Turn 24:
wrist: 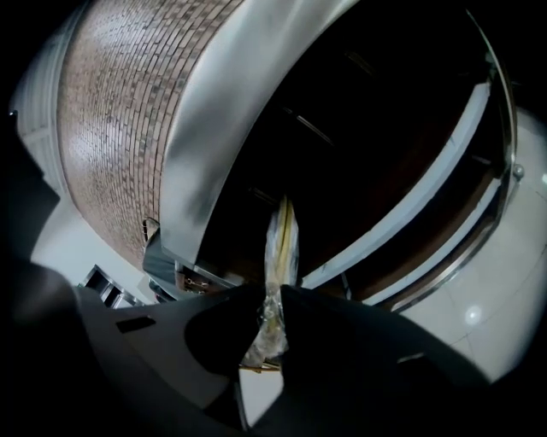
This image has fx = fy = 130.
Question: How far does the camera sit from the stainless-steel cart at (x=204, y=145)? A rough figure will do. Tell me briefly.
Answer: 10 cm or so.

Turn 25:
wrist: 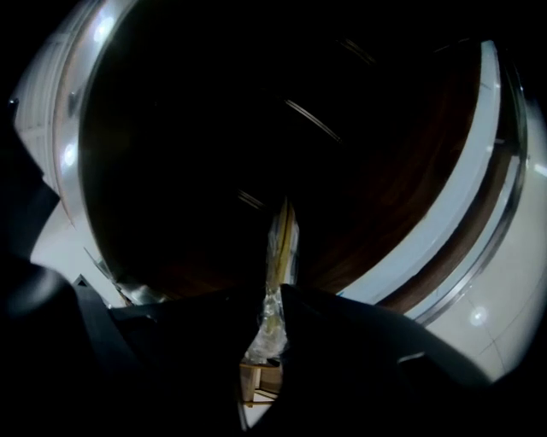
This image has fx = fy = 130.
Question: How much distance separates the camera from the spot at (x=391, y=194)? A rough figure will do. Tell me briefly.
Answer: About 11 cm.

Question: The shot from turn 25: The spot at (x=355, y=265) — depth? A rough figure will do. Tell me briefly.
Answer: That's 12 cm.

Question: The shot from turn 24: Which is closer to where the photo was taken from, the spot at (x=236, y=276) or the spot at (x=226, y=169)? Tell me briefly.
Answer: That would be the spot at (x=226, y=169).

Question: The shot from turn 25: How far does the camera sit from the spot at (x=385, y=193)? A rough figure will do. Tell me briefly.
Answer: Estimated at 12 cm.

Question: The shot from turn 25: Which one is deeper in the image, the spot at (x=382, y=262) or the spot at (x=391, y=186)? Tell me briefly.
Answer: The spot at (x=391, y=186) is the farther one.

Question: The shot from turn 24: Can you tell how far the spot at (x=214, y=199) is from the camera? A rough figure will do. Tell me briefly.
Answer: That's 13 cm.

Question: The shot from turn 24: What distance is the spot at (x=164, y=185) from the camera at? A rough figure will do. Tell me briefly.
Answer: 12 cm.

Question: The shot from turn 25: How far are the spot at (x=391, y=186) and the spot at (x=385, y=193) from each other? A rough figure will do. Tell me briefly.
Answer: Roughly 1 cm in a straight line.

